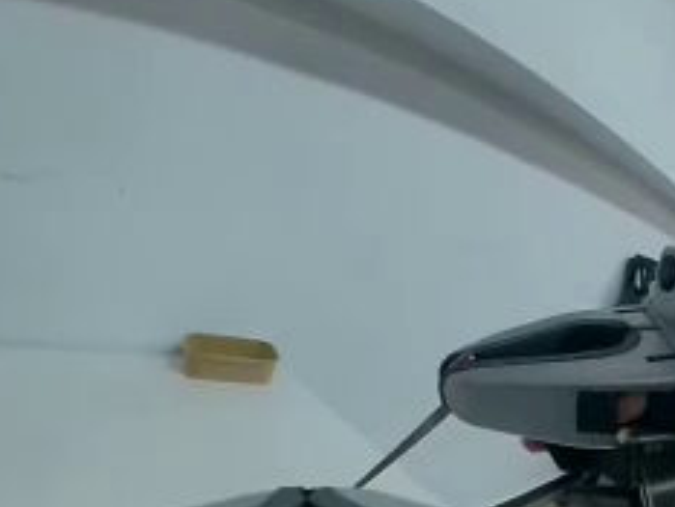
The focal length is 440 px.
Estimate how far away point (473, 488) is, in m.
1.477
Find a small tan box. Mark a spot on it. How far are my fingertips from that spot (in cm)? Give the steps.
Where the fingertips would meet: at (327, 477), depth ≈ 11.0 cm
Small tan box: at (210, 354), depth ≈ 73.5 cm
Forward = object depth − fingertip depth = 73.5 − 11.0 = 62.5 cm
Right of the fingertips ≈ -15.8 cm
Down from the fingertips ≈ 8.3 cm
Distance = √(forward² + right² + down²) = √(62.5² + (-15.8)² + 8.3²) = 65.0 cm
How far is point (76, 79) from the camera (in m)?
0.640
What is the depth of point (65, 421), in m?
0.511
